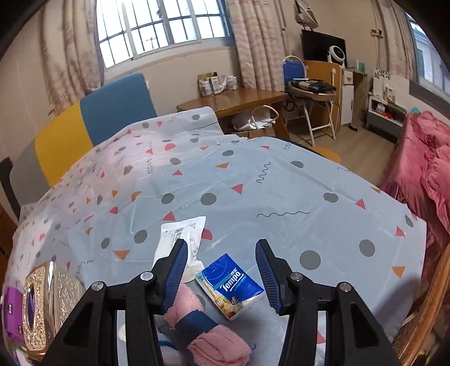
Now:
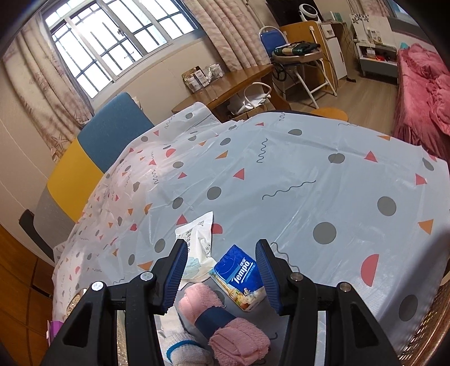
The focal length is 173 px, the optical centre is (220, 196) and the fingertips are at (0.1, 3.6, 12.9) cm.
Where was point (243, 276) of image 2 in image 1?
[232, 285]
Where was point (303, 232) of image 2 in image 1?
[291, 255]
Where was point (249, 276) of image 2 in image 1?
[239, 286]
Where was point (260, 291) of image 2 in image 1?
[248, 302]
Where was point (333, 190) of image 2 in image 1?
[323, 224]
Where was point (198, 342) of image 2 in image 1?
[173, 344]
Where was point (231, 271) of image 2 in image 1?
[221, 278]
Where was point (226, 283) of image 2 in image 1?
[213, 289]
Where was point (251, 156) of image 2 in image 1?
[252, 174]
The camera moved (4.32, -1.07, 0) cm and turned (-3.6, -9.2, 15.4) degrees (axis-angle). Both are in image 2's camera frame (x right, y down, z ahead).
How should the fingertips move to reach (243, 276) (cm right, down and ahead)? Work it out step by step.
In image 1: (232, 285)
Lens distortion: large, but it mostly cancels out here
Corrected for the turn = (232, 285) rotated by (3.6, 9.2, -15.4) degrees = (282, 265)
Shift in x = 282 - 243 = 39 px
Pixels from centre = 282 - 220 = 62 px
Depth = (focal length × move right - pixels from centre × move ahead) / shift = (173 × 4.32 - 62 × 0) / 39 = (747.36 - 0) / 39 = 747.36 / 39 = 19.2 cm
Right of the camera ≈ 2.7 cm
Down from the camera ≈ 9.6 cm
Offset = (right, down, depth) - fingertips = (2.7, 9.6, 19.2) - (0.1, 3.6, 12.9) = (2.6, 6.0, 6.3) cm
Between the fingers? no
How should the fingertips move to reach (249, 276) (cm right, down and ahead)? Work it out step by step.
In image 1: (239, 286)
Lens distortion: large, but it mostly cancels out here
Corrected for the turn = (239, 286) rotated by (3.6, 9.2, -15.4) degrees = (289, 264)
Shift in x = 289 - 249 = 40 px
Pixels from centre = 289 - 220 = 69 px
Depth = (focal length × move right - pixels from centre × move ahead) / shift = (173 × 4.32 - 69 × 0) / 40 = (747.36 - 0) / 40 = 747.36 / 40 = 18.7 cm
Right of the camera ≈ 3.4 cm
Down from the camera ≈ 9.4 cm
Offset = (right, down, depth) - fingertips = (3.4, 9.4, 18.7) - (0.1, 3.6, 12.9) = (3.3, 5.8, 5.8) cm
Between the fingers? no
